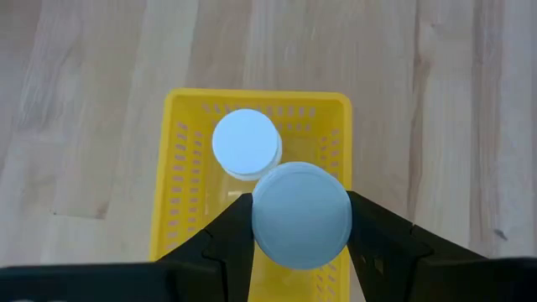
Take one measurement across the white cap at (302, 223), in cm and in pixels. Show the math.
True size ≈ 3.5 cm
Opposite edges: (302, 163), (302, 268)
Size in the image = 268 - 163 = 105 px
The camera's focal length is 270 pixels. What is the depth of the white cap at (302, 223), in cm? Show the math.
Depth = focal length × true size / size in the image = 270 × 3.5 / 105 = 9.0 cm
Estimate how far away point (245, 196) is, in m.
0.102
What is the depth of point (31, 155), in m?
0.222
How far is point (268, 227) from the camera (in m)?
0.091
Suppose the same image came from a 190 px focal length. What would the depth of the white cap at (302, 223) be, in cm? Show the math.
Depth = focal length × true size / size in the image = 190 × 3.5 / 105 = 6.3 cm
